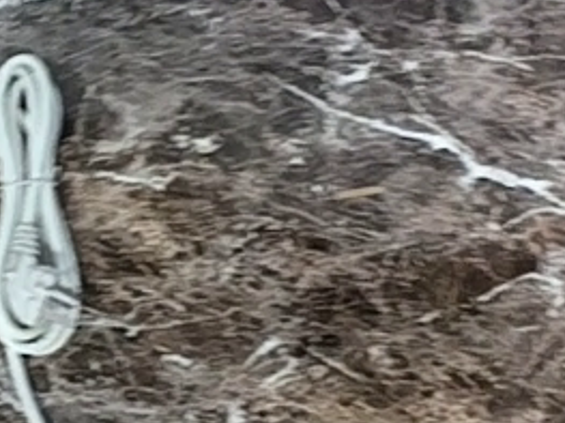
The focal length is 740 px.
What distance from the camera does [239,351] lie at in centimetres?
41.9

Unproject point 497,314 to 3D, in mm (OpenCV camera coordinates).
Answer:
(131, 63, 435)

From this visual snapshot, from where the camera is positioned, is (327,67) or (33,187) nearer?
(33,187)

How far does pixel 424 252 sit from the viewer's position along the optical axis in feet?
1.452

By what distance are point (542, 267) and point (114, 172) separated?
0.272 meters

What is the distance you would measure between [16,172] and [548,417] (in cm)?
35.1

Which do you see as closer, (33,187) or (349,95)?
(33,187)

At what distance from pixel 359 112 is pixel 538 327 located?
0.571 ft

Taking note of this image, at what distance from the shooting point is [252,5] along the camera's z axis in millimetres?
479

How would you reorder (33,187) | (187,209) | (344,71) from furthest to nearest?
(344,71) > (187,209) > (33,187)

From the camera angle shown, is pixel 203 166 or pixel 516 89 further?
pixel 516 89

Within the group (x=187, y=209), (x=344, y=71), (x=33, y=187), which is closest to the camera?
(x=33, y=187)

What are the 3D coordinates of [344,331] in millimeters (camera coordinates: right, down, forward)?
(37, 69, 426)

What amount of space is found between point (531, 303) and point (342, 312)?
0.391 feet

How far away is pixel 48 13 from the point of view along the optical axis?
467 millimetres

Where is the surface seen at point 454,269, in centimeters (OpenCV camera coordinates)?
(10.5, 3.6, 44.1)

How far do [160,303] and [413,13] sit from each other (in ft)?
0.832

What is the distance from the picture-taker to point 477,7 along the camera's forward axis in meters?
0.490

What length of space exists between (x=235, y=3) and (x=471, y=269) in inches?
9.04

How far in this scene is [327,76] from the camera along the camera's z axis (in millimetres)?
468

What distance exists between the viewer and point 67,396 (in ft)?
1.325

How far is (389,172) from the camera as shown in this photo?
454 millimetres

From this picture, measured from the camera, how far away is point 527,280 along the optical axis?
0.442 meters
